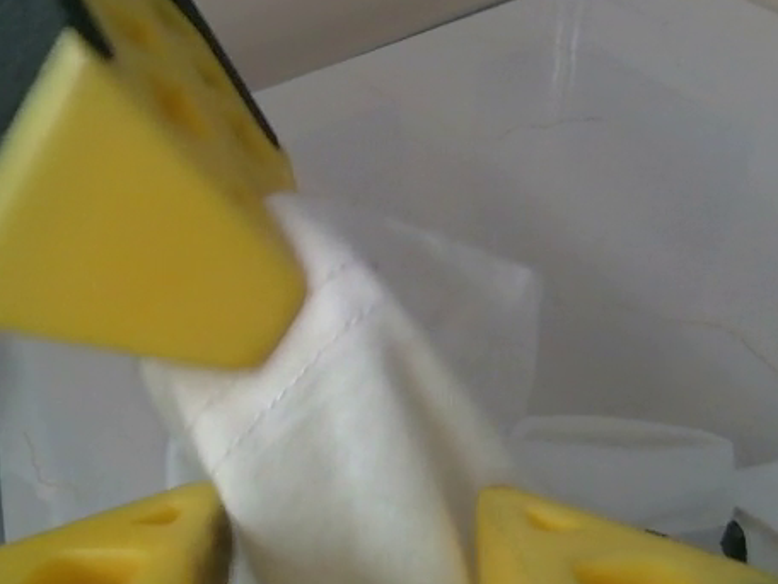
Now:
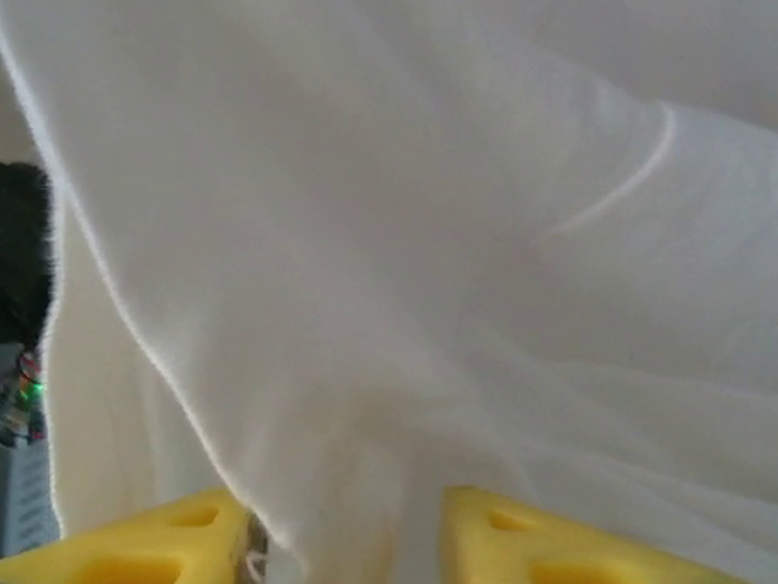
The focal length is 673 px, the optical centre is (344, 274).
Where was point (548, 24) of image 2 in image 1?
[351, 204]
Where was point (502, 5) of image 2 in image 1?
[313, 177]
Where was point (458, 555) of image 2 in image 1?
on the gripper
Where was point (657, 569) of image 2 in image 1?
on the gripper
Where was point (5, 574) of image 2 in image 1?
on the gripper
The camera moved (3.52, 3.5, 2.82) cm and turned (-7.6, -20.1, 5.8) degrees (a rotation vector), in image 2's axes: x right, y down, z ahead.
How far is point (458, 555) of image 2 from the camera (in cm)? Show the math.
In image 1: it moves with the camera, so can't triangulate
Depth ≈ 7.7 cm
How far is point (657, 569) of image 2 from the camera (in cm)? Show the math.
In image 1: it moves with the camera, so can't triangulate
Depth ≈ 6.8 cm
